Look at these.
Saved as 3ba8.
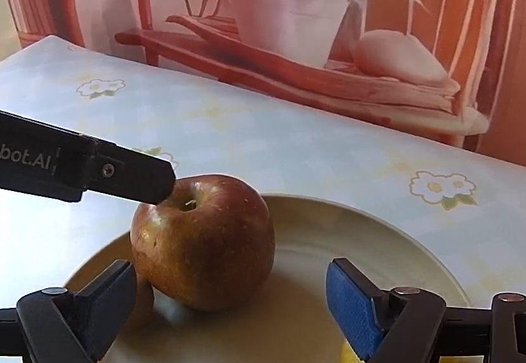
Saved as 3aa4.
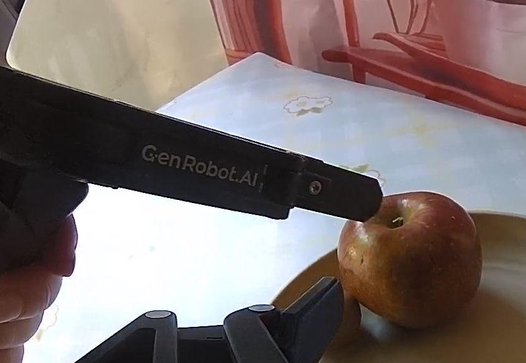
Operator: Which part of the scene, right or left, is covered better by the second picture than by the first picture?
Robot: left
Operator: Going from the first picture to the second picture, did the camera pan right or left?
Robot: left
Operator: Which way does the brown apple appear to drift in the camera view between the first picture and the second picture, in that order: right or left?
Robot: right
